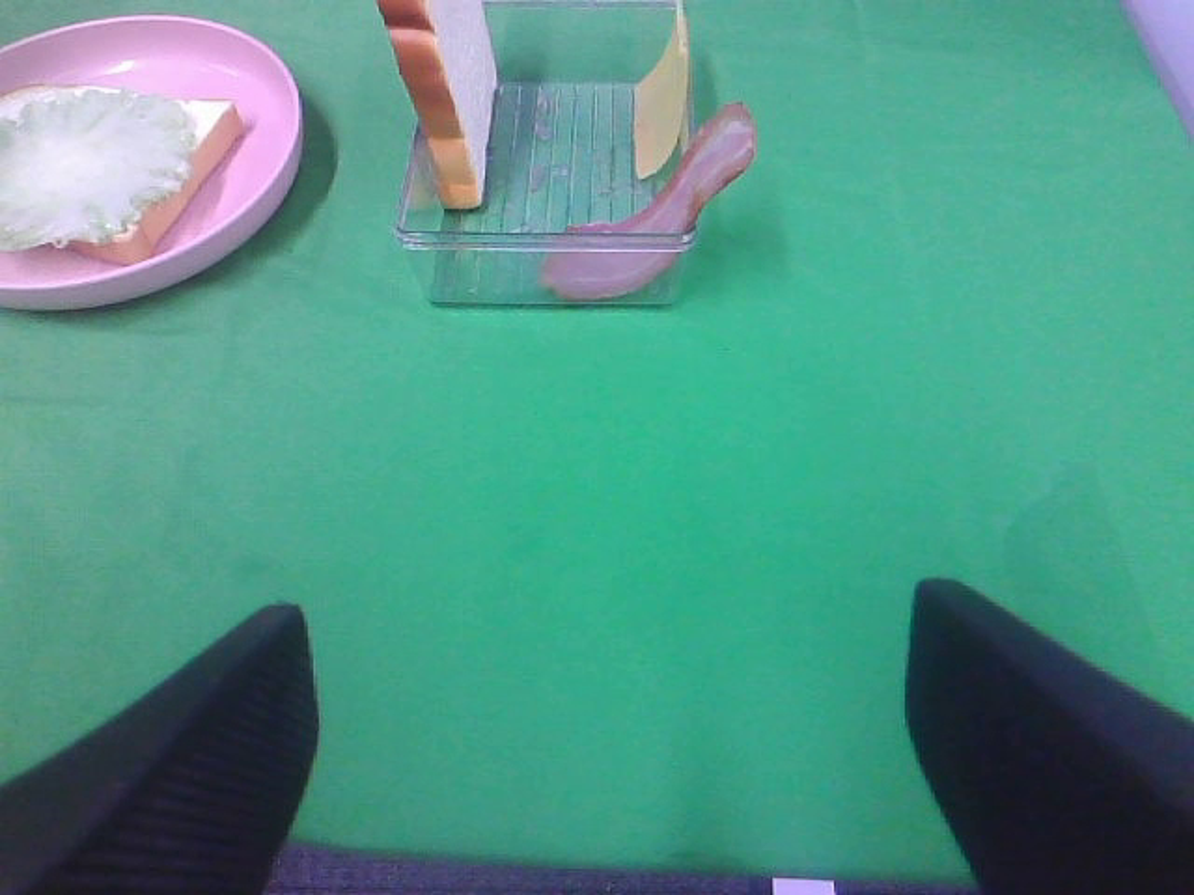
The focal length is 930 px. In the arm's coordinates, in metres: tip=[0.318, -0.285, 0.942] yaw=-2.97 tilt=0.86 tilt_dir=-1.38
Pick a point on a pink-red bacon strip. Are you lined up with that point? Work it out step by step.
Pink-red bacon strip: pixel (722, 148)
Going straight down, the gripper lands at: (596, 820)
Error right in the picture ≈ 0.053 m
Error up in the picture ≈ 0.247 m
Picture right, in the arm's axes = (cos(yaw), sin(yaw)) = (cos(-2.97), sin(-2.97)) = (-0.985, -0.171)
Picture up, in the arm's axes = (-sin(yaw), cos(yaw)) = (0.171, -0.985)
Move = error right × picture right + error up × picture up = 0.053 × (-0.985, -0.171) + 0.247 × (0.171, -0.985) = (-0.010, -0.252) m
Target = tip + move = (0.318, -0.285) + (-0.010, -0.252) = (0.308, -0.537) m
Distance to move = √((-0.010)² + (-0.252)²) = 0.252 m
Lined up (within 0.02 m)? 0.252 ≥ 0.02, so no
